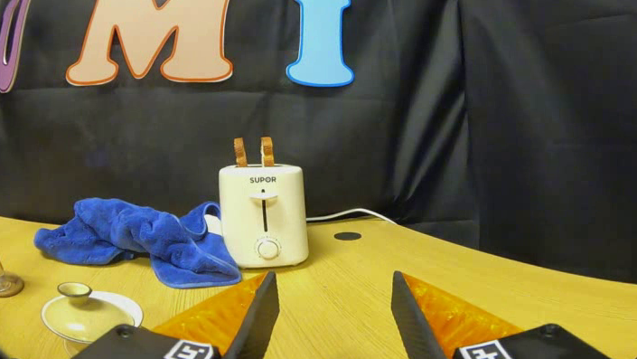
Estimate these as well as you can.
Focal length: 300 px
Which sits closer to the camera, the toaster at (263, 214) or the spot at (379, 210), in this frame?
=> The toaster at (263, 214).
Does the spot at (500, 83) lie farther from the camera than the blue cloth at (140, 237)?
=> Yes.
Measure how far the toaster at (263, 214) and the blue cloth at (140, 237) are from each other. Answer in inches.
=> 7.8 inches.
